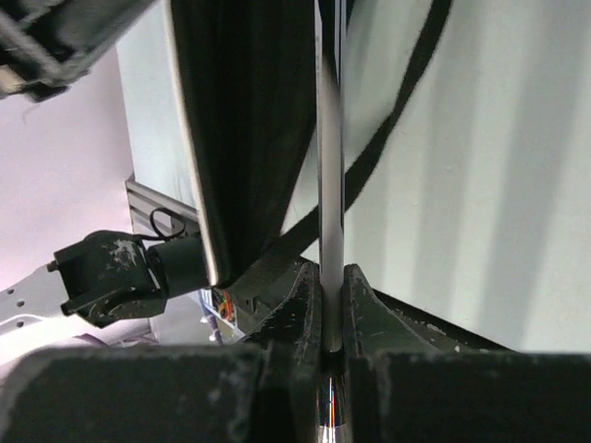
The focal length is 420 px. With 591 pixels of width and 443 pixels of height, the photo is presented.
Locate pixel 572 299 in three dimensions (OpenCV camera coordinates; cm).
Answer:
(13.2, 3.7, 18.7)

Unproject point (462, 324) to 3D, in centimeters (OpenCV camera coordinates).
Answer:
(10.0, 6.2, 24.1)

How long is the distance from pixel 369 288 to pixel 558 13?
150mm

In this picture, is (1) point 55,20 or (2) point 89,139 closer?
(1) point 55,20

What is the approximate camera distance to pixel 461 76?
0.687 ft

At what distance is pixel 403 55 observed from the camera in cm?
23.6

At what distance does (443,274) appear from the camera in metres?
0.24

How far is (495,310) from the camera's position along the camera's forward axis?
222 mm

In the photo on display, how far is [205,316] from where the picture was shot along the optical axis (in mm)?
562

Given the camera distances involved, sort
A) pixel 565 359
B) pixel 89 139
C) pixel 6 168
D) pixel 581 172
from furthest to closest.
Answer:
pixel 89 139 > pixel 6 168 > pixel 581 172 > pixel 565 359

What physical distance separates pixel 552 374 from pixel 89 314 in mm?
429

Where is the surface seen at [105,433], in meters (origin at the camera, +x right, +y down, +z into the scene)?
(-0.014, 0.016, 0.032)

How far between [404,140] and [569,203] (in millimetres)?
99

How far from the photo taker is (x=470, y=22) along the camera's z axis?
20.0 centimetres

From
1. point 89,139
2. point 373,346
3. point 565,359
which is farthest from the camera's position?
point 89,139

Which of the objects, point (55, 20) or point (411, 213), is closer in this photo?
point (55, 20)

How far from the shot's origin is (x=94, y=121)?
0.69m

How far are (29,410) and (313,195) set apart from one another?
282 mm

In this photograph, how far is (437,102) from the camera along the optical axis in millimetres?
224

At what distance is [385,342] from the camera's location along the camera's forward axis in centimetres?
8.0

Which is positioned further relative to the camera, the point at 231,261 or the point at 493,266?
the point at 231,261

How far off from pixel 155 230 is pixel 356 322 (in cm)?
59.9

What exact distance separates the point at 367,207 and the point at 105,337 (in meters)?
0.56
